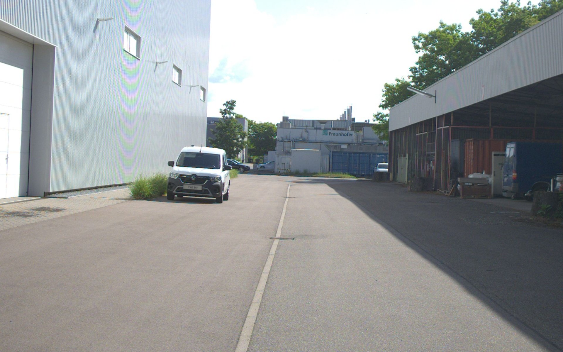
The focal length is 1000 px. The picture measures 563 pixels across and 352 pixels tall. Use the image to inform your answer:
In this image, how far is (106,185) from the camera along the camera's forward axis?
36.5 m

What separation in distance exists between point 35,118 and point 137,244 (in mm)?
13425

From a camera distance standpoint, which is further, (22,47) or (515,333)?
(22,47)

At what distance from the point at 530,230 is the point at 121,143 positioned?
2045 cm

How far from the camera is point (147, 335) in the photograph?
8522 mm

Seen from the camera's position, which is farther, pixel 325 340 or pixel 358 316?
pixel 358 316

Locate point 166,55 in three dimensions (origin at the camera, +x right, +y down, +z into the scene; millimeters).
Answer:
(-5666, -5799, 50128)

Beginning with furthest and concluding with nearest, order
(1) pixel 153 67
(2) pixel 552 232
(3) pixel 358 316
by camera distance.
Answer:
(1) pixel 153 67, (2) pixel 552 232, (3) pixel 358 316

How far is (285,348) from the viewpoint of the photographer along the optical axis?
819cm

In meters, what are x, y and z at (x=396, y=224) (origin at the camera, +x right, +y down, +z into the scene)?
(2.78, 1.24, 24.02)

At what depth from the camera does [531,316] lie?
1005 cm

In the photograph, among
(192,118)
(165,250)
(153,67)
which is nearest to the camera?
(165,250)

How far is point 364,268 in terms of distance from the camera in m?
14.2

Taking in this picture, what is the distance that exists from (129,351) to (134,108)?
34435mm

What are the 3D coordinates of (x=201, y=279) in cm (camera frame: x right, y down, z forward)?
(-96, 131, 1242)

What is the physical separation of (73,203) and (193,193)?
571 centimetres

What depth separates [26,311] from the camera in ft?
30.2

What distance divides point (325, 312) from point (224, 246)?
7439mm

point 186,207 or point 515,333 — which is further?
point 186,207

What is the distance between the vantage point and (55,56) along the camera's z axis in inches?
1156

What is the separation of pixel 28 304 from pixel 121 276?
8.71ft

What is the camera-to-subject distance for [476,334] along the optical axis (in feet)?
29.6

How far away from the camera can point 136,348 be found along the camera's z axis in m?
7.85
